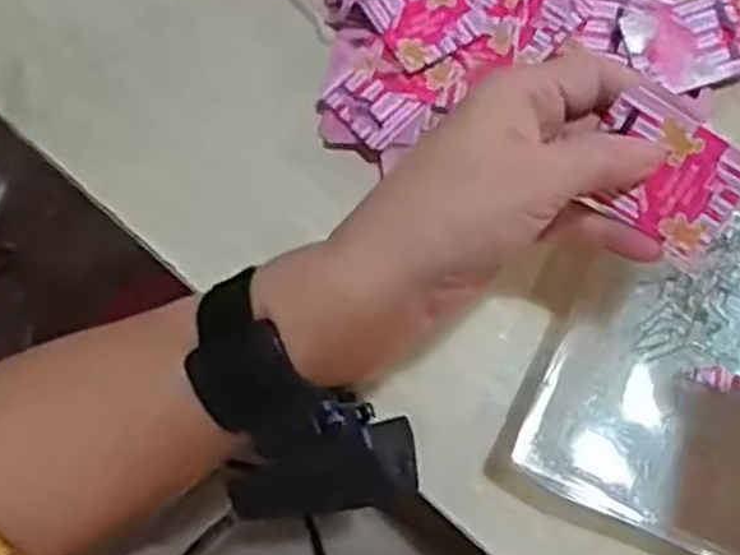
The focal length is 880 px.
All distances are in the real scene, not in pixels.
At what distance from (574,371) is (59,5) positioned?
0.33 m

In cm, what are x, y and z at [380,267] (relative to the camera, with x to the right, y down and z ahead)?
(0.5, -0.3, 29.9)

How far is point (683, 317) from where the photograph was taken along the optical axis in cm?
41.1

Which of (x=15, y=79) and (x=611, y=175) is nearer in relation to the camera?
(x=611, y=175)

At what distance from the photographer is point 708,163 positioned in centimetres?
31.3

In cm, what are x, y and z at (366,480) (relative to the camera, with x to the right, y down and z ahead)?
(0.0, 7.5, 32.2)

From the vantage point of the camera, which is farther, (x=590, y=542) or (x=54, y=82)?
(x=54, y=82)

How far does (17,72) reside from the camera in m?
0.49

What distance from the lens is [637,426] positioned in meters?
0.41

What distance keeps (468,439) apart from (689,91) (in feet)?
0.68

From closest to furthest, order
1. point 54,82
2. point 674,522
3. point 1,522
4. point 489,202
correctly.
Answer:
point 489,202
point 1,522
point 674,522
point 54,82

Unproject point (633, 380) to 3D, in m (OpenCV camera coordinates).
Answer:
(0.128, 0.050, 0.410)

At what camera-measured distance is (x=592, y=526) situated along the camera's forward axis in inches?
15.75

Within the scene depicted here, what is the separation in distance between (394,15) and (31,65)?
0.631 feet

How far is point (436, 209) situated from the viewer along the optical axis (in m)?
0.29

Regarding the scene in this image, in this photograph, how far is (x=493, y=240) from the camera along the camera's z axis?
11.76 inches

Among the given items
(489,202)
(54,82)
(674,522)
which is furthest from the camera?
(54,82)

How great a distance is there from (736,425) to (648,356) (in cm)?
5.2

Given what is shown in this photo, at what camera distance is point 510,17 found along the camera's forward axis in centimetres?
43.4

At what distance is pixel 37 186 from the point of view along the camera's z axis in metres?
0.68

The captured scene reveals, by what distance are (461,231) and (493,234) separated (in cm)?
1.2

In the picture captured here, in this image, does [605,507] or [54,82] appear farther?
[54,82]

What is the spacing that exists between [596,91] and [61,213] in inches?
18.85
